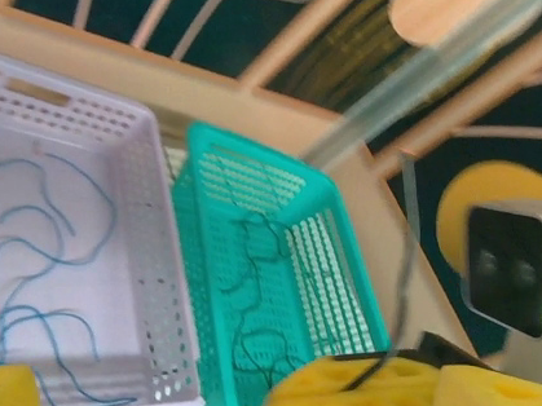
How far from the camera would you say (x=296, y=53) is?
2.262ft

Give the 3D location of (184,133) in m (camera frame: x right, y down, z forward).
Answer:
(-0.129, -0.102, 0.752)

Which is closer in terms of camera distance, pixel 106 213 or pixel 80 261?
pixel 80 261

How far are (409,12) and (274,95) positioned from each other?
0.691ft

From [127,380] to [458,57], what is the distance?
642mm

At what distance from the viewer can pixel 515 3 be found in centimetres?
72.7

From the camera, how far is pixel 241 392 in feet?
1.821

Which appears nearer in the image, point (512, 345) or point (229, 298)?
point (512, 345)

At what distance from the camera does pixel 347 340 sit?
63.7 cm

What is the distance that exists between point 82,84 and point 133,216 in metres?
0.151

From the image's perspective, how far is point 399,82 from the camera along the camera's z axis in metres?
0.825

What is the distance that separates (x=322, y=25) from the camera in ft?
2.153

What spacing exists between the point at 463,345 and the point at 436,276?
0.106 meters

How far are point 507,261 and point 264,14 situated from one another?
1.625ft

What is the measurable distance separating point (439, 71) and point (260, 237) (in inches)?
14.72

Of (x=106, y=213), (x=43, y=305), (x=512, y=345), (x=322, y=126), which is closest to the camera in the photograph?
(x=512, y=345)

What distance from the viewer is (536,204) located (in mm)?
184

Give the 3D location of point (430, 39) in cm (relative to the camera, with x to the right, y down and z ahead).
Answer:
(23.3, -24.1, 77.2)

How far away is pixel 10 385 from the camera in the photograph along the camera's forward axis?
8.1 centimetres

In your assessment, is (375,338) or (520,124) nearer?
(375,338)

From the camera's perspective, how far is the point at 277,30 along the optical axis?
0.635 m

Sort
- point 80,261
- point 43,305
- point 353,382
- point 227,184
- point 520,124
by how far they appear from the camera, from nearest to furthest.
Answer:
point 353,382 < point 43,305 < point 80,261 < point 227,184 < point 520,124

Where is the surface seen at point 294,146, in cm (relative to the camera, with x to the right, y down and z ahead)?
(4.0, -9.9, 91.1)
